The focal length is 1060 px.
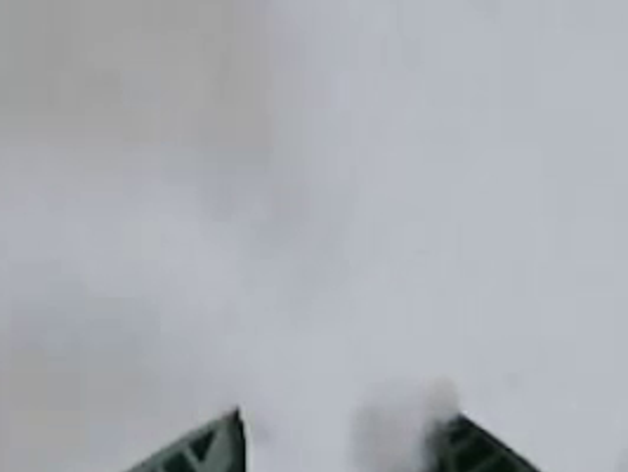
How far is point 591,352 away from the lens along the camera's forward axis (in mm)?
176

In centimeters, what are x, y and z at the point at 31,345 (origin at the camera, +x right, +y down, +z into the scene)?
(-4.6, 1.8, 17.2)

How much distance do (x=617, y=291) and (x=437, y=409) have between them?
1.39 inches

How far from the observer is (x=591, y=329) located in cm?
17.6

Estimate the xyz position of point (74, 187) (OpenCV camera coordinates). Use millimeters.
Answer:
(-37, -8, 166)

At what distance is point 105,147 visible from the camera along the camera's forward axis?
0.542 ft

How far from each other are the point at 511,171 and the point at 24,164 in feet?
0.25

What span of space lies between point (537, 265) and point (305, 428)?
1.84 inches

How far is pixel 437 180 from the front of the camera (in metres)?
0.17

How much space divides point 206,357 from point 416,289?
3.6cm

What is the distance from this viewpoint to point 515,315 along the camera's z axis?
0.572ft

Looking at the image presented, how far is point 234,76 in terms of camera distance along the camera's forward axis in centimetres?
16.4

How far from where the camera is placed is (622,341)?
0.18 metres

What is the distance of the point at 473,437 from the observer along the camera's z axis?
127mm
